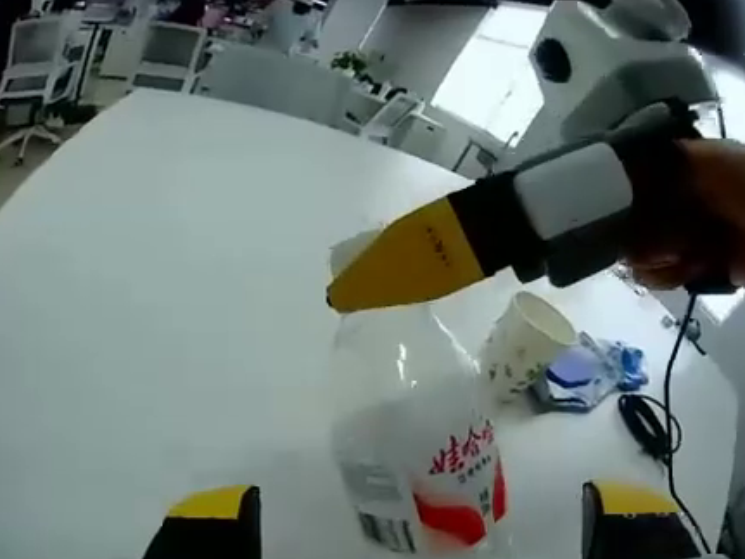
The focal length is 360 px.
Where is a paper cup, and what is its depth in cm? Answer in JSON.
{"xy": [533, 333], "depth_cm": 27.0}
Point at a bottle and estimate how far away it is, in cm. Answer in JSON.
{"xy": [413, 436], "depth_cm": 11.3}
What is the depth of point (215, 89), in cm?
70.1
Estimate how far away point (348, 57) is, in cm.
270.8
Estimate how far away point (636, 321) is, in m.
0.919
